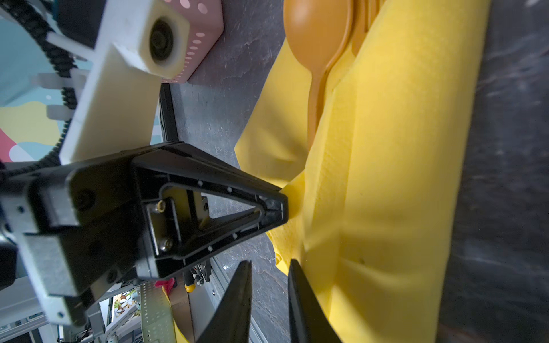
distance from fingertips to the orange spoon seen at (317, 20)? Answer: 11.8 cm
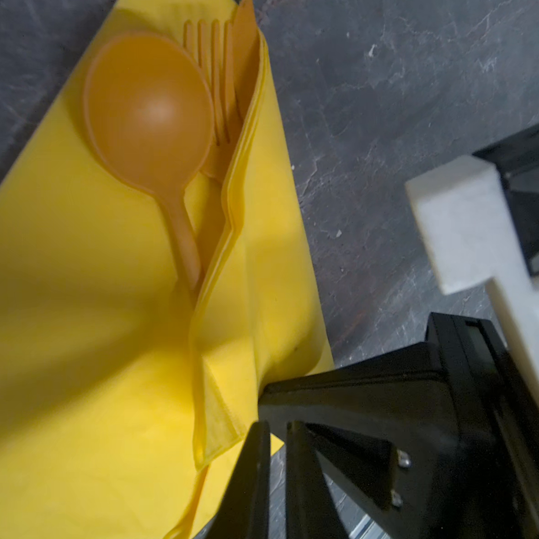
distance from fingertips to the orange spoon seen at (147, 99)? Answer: 10.6 cm
